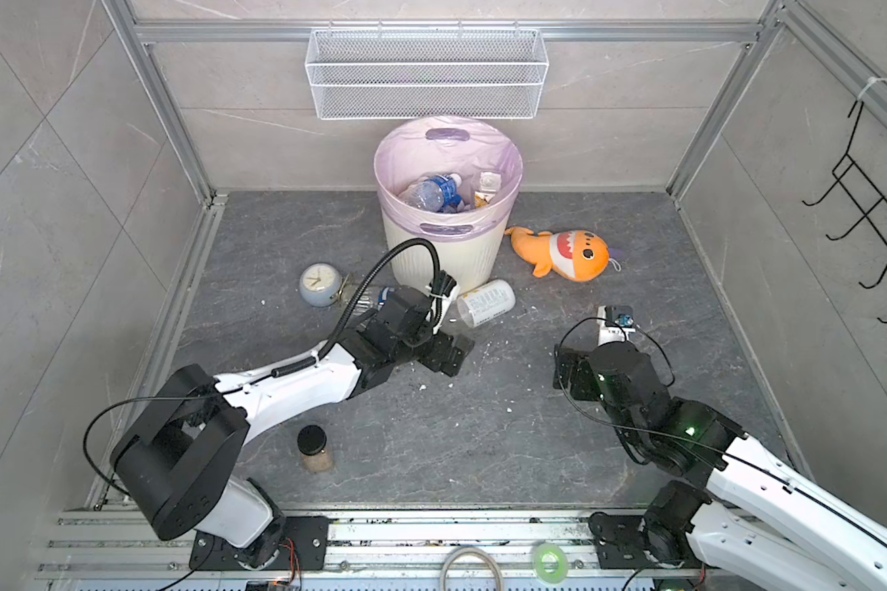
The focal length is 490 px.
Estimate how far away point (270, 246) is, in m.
1.12
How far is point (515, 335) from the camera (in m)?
0.98
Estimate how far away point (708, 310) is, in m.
1.02
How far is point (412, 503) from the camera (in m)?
0.80
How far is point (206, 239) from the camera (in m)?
1.17
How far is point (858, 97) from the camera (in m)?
0.72
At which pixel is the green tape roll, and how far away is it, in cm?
(557, 575), 72.6 cm
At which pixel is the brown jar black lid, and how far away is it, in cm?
(316, 456), 75.1 cm
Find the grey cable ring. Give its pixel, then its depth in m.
(442, 580), 0.711 m
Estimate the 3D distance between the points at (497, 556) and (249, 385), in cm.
50.5
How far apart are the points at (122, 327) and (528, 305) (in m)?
0.80
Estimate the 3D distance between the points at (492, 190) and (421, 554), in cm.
59.9
